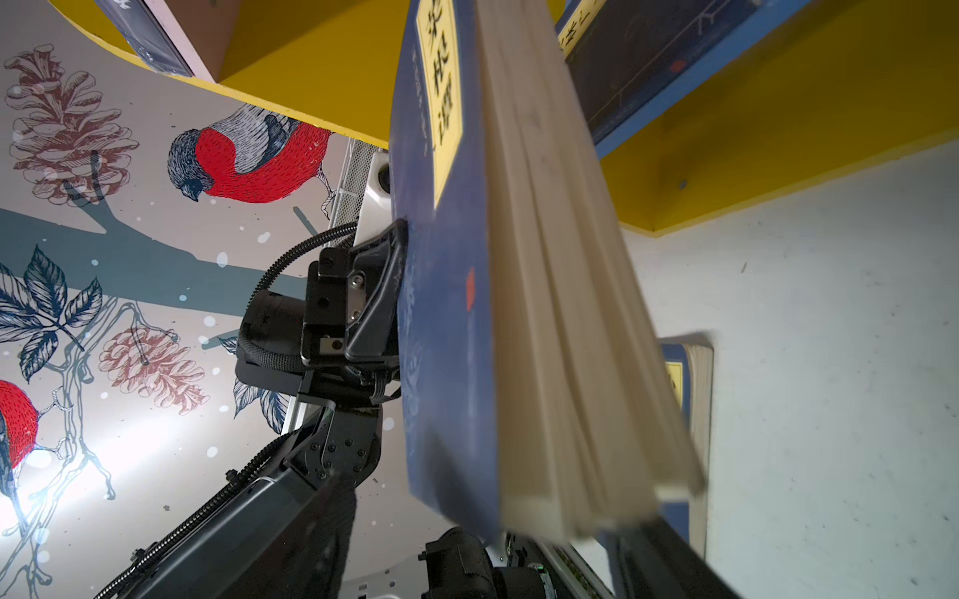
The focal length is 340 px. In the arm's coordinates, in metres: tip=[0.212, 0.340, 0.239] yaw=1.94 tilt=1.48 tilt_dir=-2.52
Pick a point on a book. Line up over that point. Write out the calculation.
Book: at (687, 358)
Going straight down, the gripper lands: right of the picture
Offset right in the picture ~ -0.050 m
Offset up in the picture ~ 0.128 m
Picture right, in the arm's axes = (cos(yaw), sin(yaw)) = (cos(1.94), sin(1.94)) = (-0.361, 0.933)
Picture up, in the arm's axes = (-sin(yaw), cos(yaw)) = (-0.933, -0.361)
Move = offset right * picture right + offset up * picture up = -0.050 * (-0.361, 0.933) + 0.128 * (-0.933, -0.361) = (-0.101, -0.093) m
Goal = tip + move = (0.212, 0.340) + (-0.101, -0.093) = (0.111, 0.247) m
Length of the move = sqrt((-0.101)**2 + (-0.093)**2) = 0.137 m
Lined up before the move (within 0.02 m)? 0.137 >= 0.02, so no
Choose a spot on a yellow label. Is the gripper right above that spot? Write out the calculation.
Yellow label: at (451, 136)
Going straight down, the gripper lands: right of the picture
Offset right in the picture ~ 0.062 m, after correcting for the viewing angle (in raw pixels, the point is left of the landing spot)
Offset up in the picture ~ 0.062 m
Picture right, in the arm's axes = (cos(yaw), sin(yaw)) = (cos(1.94), sin(1.94)) = (-0.361, 0.933)
Picture up, in the arm's axes = (-sin(yaw), cos(yaw)) = (-0.933, -0.361)
Move = offset right * picture right + offset up * picture up = 0.062 * (-0.361, 0.933) + 0.062 * (-0.933, -0.361) = (-0.080, 0.035) m
Goal = tip + move = (0.212, 0.340) + (-0.080, 0.035) = (0.132, 0.375) m
Length of the move = sqrt((-0.080)**2 + 0.035**2) = 0.087 m
Lined up (within 0.02 m)? 0.087 >= 0.02, so no
